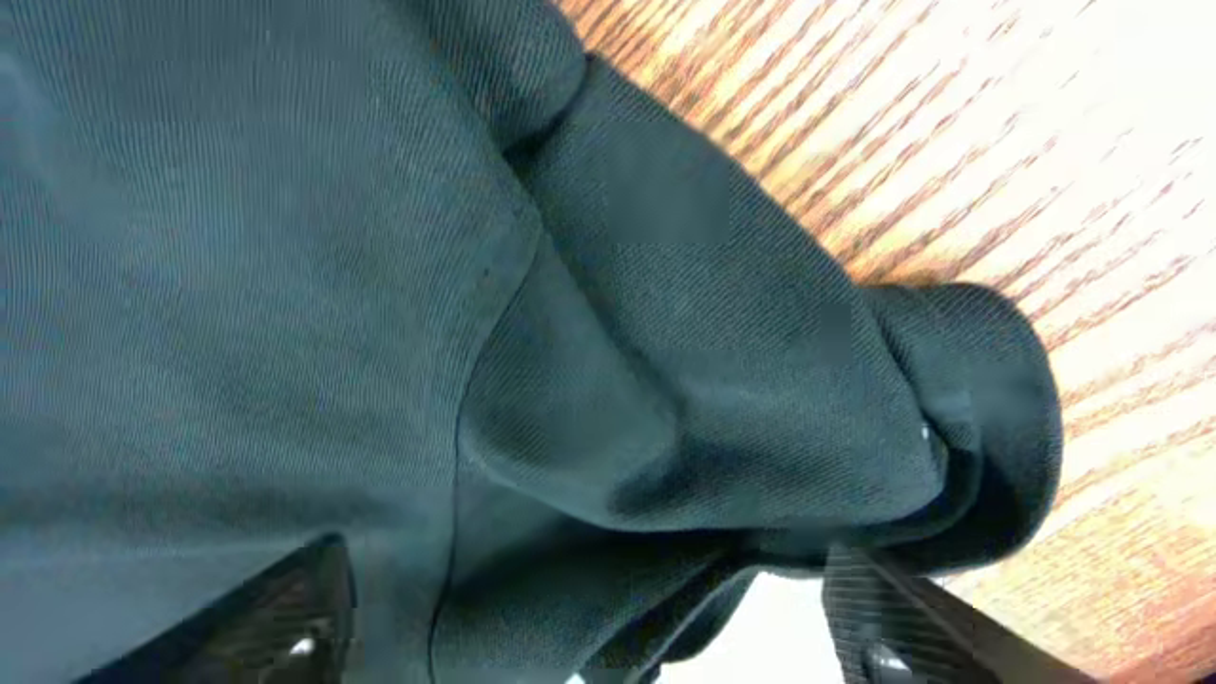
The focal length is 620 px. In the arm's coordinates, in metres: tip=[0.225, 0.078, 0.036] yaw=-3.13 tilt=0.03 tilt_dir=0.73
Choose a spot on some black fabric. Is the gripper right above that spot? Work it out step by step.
Black fabric: at (722, 380)
Going straight down, the gripper lands at: (606, 430)
Gap right in the image ≈ 0.023 m
Gap up in the image ≈ 0.011 m
Image right, in the arm's axes = (cos(yaw), sin(yaw)) = (cos(-3.13), sin(-3.13)) = (-1.000, -0.012)
Image up, in the arm's axes = (-sin(yaw), cos(yaw)) = (0.012, -1.000)
Move = gap right × image right + gap up × image up = 0.023 × (-1.000, -0.012) + 0.011 × (0.012, -1.000) = (-0.023, -0.011) m
Goal = tip + move = (0.225, 0.078) + (-0.023, -0.011) = (0.202, 0.067) m
Distance to move = √((-0.023)² + (-0.011)²) = 0.025 m
Lined up (within 0.02 m)? 0.025 ≥ 0.02, so no
